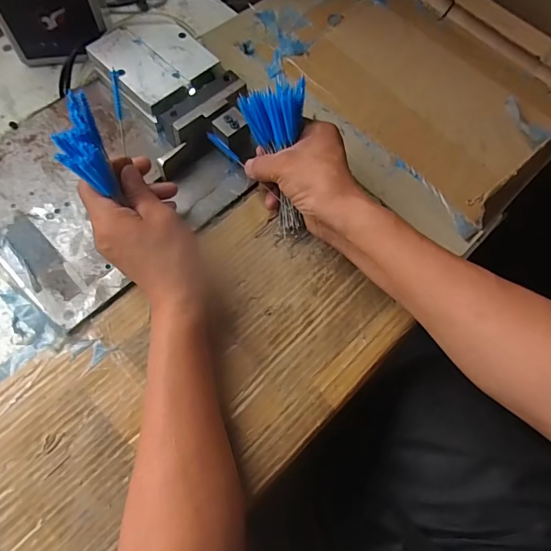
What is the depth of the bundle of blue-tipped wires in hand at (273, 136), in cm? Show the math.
Endpoints: (284, 81), (284, 230)
Real size ≈ 14.1 cm
Size in pixels = 230 - 81 = 149 px
Focal length ≈ 430 px
Distance from the camera = focal length × real size / size in pixels = 430 × 14.1 / 149 = 40.7 cm
